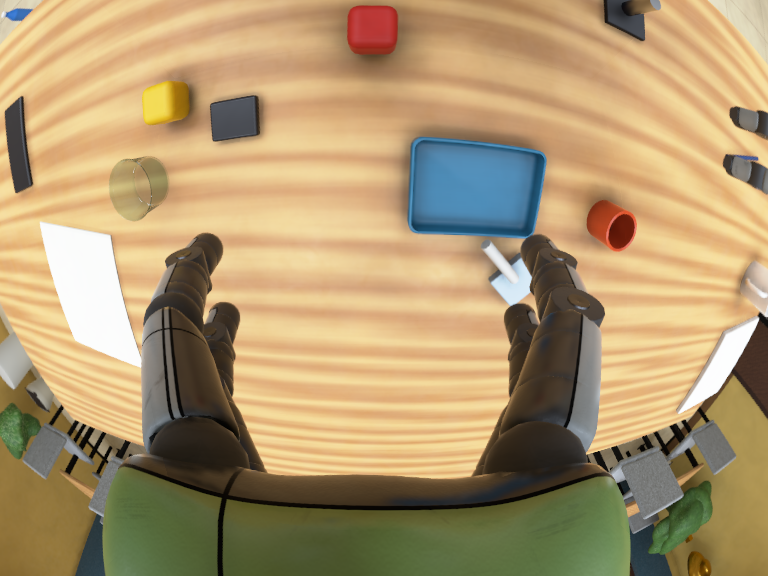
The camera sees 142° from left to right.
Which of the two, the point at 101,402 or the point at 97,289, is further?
the point at 101,402

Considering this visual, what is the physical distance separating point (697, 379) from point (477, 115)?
0.88 meters

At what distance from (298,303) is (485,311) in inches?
8.74

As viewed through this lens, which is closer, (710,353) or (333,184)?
(333,184)

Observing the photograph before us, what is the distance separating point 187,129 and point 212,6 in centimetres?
13.3

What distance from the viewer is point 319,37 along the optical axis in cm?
20.8

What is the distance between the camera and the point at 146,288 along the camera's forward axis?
335mm

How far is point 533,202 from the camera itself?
0.912 feet

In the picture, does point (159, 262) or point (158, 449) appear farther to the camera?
point (159, 262)

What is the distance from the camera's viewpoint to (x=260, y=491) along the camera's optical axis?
3.1 cm

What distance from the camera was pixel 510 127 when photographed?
0.25 meters

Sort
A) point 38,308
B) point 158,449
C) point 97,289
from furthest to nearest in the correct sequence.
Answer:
point 38,308
point 97,289
point 158,449

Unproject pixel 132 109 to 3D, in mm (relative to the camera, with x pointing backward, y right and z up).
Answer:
(-220, -276, 196)

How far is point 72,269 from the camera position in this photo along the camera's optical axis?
311 mm

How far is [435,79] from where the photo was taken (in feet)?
0.76

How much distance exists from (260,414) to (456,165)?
1.540 feet

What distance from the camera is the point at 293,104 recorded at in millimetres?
240

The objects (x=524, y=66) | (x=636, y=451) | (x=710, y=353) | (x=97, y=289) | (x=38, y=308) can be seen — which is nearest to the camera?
(x=524, y=66)

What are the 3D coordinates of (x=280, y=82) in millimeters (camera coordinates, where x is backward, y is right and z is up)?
(-228, -94, 187)

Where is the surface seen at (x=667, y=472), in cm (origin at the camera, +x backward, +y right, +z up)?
(-124.9, 201.5, -131.1)

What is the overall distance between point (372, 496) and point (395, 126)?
0.28 m

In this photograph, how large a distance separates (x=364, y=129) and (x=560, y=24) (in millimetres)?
233

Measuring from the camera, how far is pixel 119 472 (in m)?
0.03
